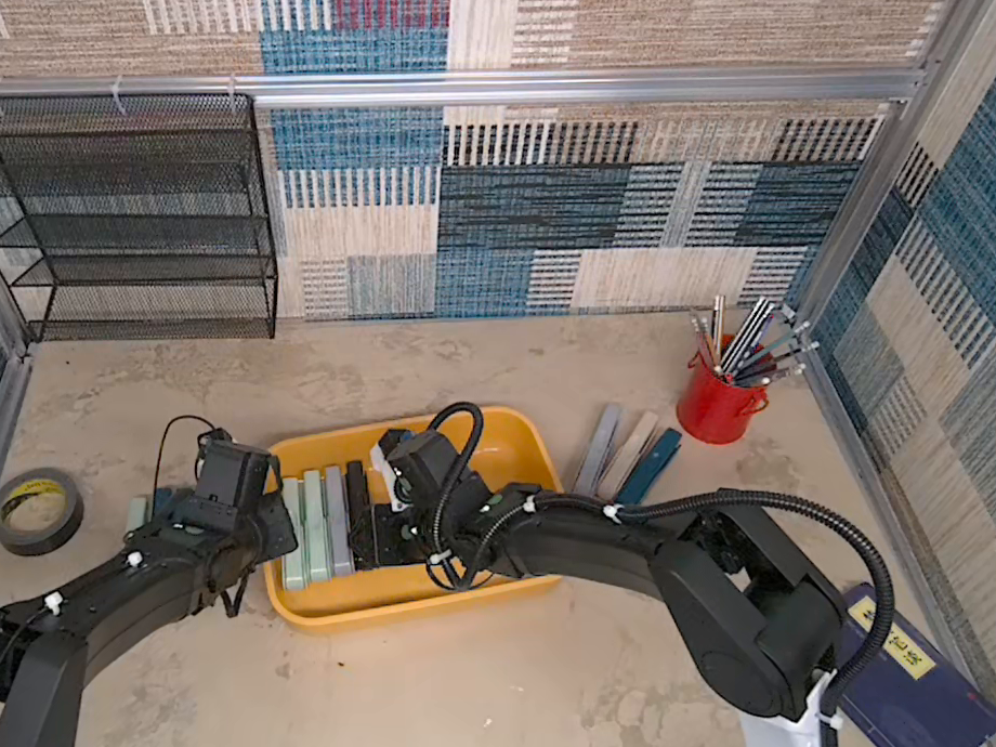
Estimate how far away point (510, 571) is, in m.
0.72
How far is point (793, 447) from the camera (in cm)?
108.4
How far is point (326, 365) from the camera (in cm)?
118.3
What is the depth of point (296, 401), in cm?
114.9
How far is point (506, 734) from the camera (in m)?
0.86
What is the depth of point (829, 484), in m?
1.06
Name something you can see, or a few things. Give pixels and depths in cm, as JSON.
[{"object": "black yellow tape roll", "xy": [34, 514], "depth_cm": 103.0}, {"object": "dark blue booklet", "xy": [925, 706], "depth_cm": 86.3}, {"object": "black wire mesh shelf", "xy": [100, 215], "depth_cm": 111.9}, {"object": "red pen holder cup", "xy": [711, 408], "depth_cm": 105.1}]
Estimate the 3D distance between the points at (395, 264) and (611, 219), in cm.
30.8
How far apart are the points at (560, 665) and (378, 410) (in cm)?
41.1
